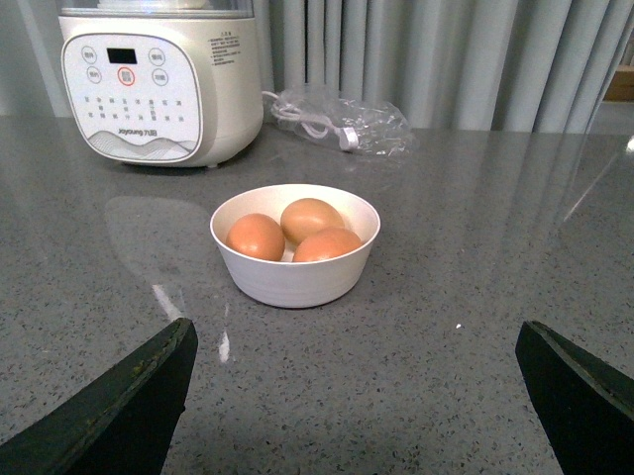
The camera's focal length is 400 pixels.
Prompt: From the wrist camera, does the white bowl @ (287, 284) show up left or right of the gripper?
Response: left

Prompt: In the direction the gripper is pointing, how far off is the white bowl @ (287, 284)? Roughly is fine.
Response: approx. 12 cm

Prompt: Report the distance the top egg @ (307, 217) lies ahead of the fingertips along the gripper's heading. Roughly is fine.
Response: approx. 19 cm

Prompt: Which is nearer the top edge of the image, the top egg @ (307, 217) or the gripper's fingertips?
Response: the top egg @ (307, 217)

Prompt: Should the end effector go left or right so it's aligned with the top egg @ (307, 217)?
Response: left

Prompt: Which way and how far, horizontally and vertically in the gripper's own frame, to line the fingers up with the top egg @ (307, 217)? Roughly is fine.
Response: left: 2 cm, down: 6 cm

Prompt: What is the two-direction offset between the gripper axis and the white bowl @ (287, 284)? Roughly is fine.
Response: left: 3 cm, down: 7 cm

